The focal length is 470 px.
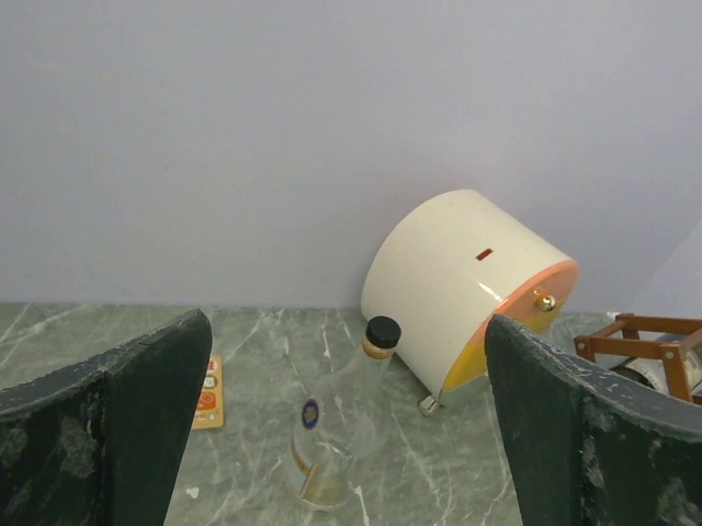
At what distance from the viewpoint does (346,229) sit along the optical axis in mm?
668

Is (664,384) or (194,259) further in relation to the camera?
(194,259)

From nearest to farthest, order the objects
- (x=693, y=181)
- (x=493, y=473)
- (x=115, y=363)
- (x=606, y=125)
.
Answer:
(x=115, y=363)
(x=493, y=473)
(x=606, y=125)
(x=693, y=181)

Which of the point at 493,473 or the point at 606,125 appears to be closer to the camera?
the point at 493,473

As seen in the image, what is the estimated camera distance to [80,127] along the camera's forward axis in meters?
0.508

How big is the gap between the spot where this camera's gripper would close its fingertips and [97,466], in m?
0.080

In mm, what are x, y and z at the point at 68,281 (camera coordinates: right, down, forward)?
(-369, 24, 626)

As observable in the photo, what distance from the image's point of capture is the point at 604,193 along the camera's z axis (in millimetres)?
729

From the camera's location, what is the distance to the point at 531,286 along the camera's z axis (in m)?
0.507

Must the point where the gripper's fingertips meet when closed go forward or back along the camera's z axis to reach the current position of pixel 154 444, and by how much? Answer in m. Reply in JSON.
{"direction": "back", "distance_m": 0.042}

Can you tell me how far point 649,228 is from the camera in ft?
2.644

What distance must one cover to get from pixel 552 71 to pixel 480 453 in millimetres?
494

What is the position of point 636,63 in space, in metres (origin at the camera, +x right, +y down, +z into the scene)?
(0.365, -0.255, 0.588)

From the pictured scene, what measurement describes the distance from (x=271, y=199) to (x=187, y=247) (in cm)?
13.0

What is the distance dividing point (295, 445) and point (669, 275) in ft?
2.587

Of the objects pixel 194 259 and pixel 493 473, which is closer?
pixel 493 473

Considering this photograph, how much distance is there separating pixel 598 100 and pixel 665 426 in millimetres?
663

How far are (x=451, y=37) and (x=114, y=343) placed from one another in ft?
1.799

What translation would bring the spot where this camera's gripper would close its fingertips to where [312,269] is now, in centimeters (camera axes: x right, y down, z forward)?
(-5.5, -0.9, 55.0)

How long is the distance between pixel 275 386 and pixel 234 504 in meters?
0.155

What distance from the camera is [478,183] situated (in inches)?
26.14

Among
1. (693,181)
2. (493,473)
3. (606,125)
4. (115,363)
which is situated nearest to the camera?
(115,363)

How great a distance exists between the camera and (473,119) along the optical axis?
0.596 metres

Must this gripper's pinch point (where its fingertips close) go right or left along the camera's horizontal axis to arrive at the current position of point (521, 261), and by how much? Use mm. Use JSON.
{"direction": "right", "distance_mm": 192}

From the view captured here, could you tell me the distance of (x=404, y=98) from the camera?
558 millimetres

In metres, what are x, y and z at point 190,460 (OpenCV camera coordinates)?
(-0.175, 0.216, 0.517)

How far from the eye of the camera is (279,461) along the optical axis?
0.541 metres
